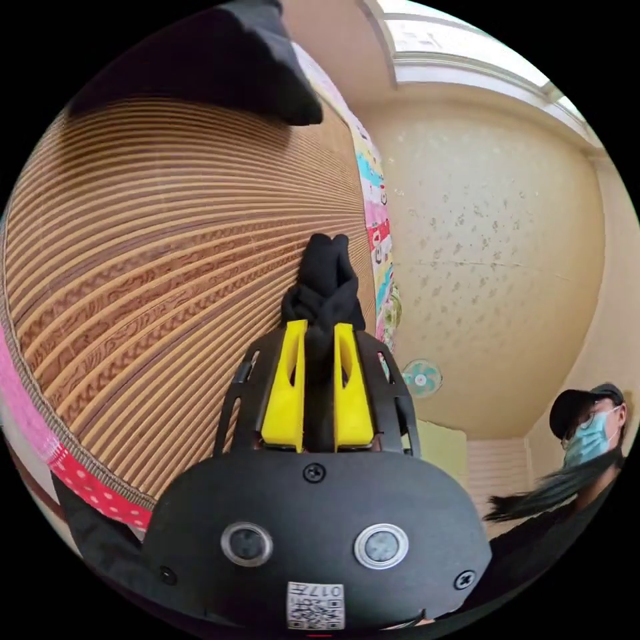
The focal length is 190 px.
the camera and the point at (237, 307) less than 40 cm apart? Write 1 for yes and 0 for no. 1
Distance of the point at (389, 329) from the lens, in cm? 119.6
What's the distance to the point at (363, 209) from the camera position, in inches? 21.9
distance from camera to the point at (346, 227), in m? 0.410
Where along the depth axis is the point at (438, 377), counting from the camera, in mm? 1365
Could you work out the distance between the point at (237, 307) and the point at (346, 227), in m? 0.357
